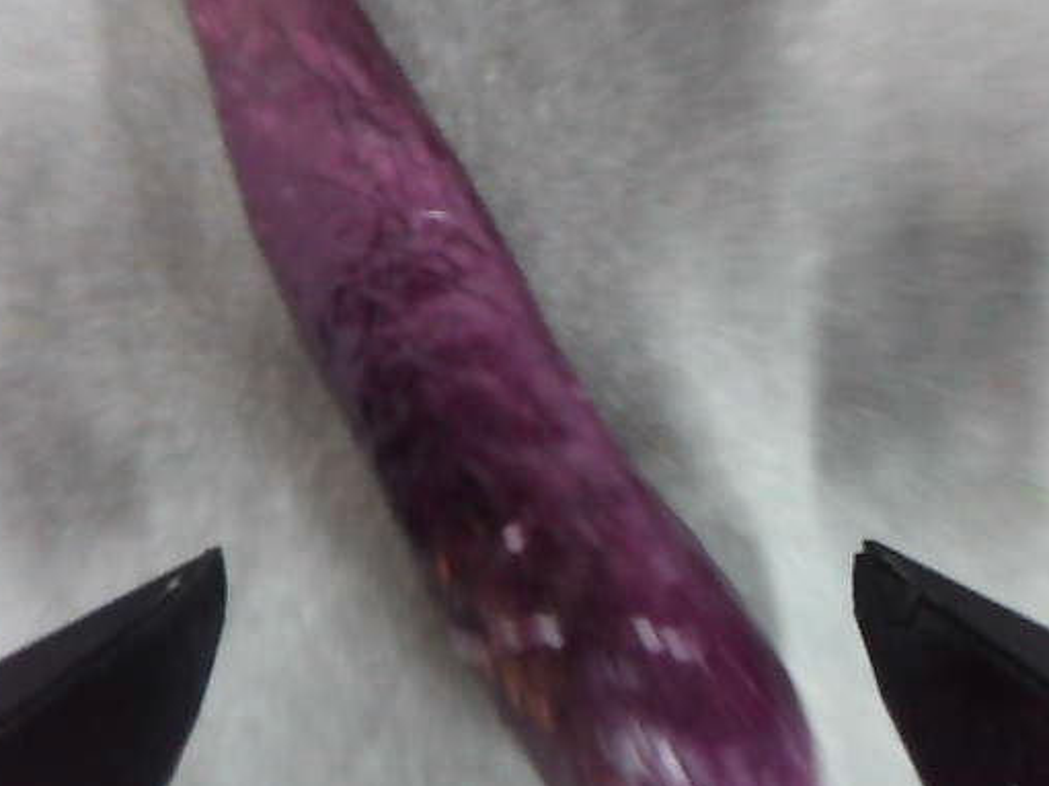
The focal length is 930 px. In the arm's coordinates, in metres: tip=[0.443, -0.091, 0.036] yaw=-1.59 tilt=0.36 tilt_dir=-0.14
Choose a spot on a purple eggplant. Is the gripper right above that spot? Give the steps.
Purple eggplant: pixel (485, 407)
Going straight down, the gripper lands at: (542, 577)
Offset right in the picture: about -0.007 m
Offset up in the picture: about 0.025 m
Picture right, in the arm's axes = (cos(yaw), sin(yaw)) = (cos(-1.59), sin(-1.59)) = (-0.019, -1.000)
Picture up, in the arm's axes = (-sin(yaw), cos(yaw)) = (1.000, -0.019)
Move = offset right * picture right + offset up * picture up = -0.007 * (-0.019, -1.000) + 0.025 * (1.000, -0.019) = (0.025, 0.007) m
New position = tip + move = (0.443, -0.091) + (0.025, 0.007) = (0.468, -0.084) m
Length of the move = sqrt(0.025^2 + 0.007^2) = 0.026 m
Lined up (within 0.02 m)? 0.026 >= 0.02, so no
